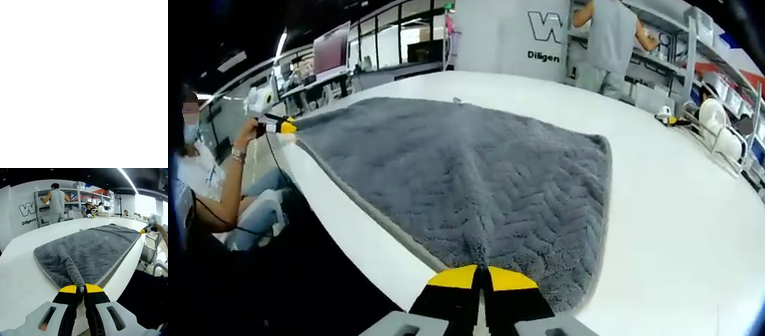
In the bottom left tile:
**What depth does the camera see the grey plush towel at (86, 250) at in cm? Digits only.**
24.1

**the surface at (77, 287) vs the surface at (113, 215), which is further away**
surface at (113, 215)

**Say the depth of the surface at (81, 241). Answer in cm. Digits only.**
30.8

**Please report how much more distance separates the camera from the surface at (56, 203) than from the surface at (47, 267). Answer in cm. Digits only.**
128.9

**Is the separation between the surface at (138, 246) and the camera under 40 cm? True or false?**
true

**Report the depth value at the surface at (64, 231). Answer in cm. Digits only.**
52.7

